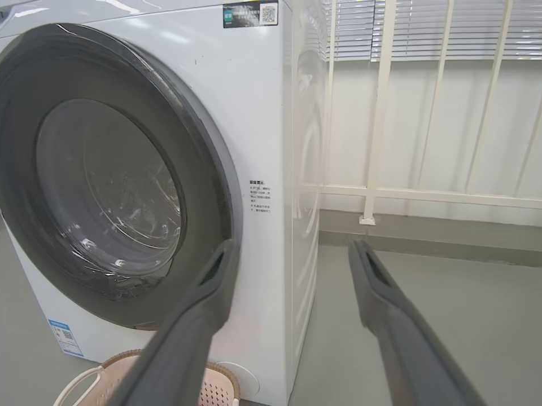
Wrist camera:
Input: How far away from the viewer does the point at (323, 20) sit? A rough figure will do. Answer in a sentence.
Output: The depth is 54 centimetres.
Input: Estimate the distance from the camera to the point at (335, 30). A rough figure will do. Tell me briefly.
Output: About 100 centimetres.
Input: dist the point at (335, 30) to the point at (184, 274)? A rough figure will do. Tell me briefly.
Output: About 101 centimetres.
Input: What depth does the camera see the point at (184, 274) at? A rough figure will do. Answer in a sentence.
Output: Its depth is about 43 centimetres.
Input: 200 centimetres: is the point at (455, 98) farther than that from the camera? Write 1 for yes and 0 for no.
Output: 0
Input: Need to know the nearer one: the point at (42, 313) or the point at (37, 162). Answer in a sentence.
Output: The point at (37, 162) is closer.
